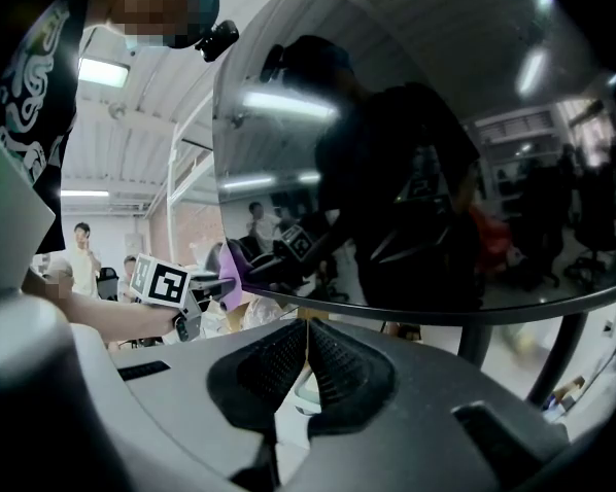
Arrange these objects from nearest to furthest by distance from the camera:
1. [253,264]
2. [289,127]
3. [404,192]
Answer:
[404,192] < [289,127] < [253,264]

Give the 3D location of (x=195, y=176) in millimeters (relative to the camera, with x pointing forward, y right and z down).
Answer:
(515, -462, -280)

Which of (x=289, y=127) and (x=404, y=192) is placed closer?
(x=404, y=192)

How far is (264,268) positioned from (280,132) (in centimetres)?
20.9

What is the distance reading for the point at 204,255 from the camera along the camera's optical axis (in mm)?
513

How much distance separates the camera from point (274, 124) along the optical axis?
0.181 m

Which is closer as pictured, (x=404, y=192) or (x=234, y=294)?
(x=404, y=192)

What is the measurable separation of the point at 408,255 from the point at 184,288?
0.934 ft

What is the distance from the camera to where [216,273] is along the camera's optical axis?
1.105 feet

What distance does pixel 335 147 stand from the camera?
13.7 cm

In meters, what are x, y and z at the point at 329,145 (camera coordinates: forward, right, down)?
(0.141, 0.022, -0.103)

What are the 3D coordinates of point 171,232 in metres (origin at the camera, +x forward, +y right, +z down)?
(0.682, -0.744, -0.067)

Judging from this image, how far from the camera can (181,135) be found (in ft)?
2.133

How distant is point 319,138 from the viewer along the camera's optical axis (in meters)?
0.145

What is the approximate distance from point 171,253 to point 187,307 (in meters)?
0.747

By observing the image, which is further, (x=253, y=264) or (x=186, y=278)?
(x=253, y=264)

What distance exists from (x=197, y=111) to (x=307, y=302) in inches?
40.75

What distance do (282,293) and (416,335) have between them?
1.685ft

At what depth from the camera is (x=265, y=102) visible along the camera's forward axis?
0.602 feet

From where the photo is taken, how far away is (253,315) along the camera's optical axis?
42.0 centimetres

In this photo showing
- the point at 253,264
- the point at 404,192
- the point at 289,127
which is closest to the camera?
the point at 404,192

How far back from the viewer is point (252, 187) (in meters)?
0.238

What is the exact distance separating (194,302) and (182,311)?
0.023 meters
